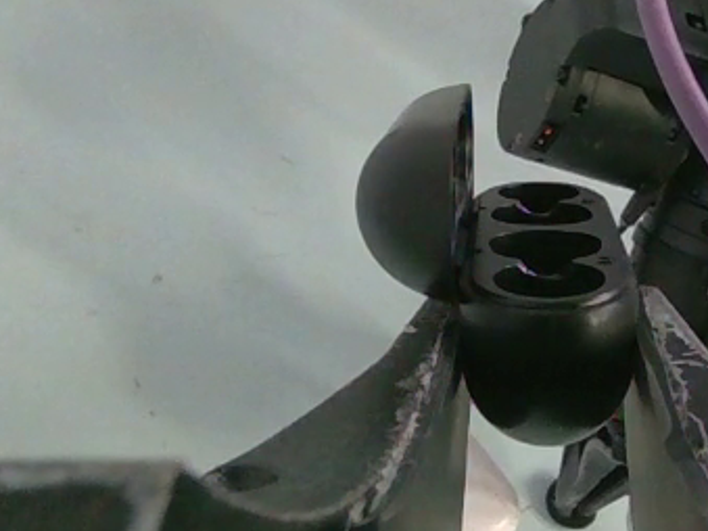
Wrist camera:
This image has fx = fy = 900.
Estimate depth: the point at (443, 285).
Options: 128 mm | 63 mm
128 mm
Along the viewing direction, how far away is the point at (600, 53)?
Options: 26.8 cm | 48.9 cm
26.8 cm
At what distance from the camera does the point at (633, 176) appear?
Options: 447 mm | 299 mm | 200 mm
299 mm
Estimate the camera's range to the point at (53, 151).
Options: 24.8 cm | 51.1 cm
51.1 cm
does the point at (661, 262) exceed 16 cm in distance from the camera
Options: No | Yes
Yes
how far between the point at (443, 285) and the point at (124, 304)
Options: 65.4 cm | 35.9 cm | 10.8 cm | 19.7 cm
35.9 cm
